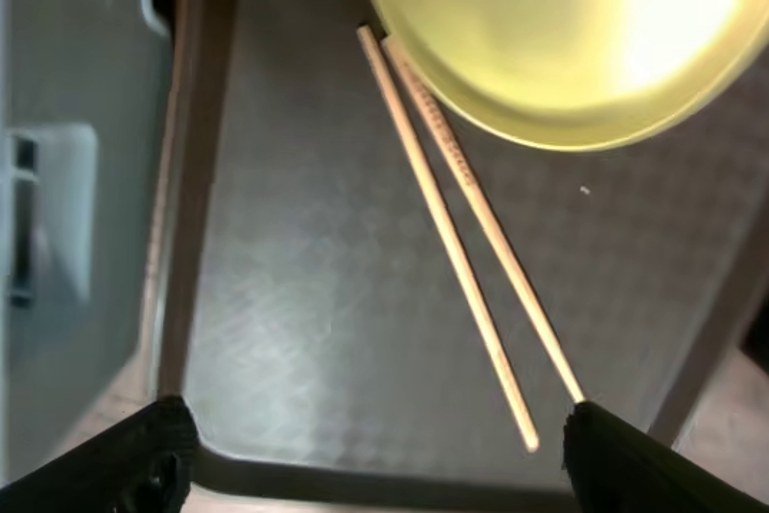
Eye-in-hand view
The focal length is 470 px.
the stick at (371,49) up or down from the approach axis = Up.
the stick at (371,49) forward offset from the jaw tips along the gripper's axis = 14 cm.
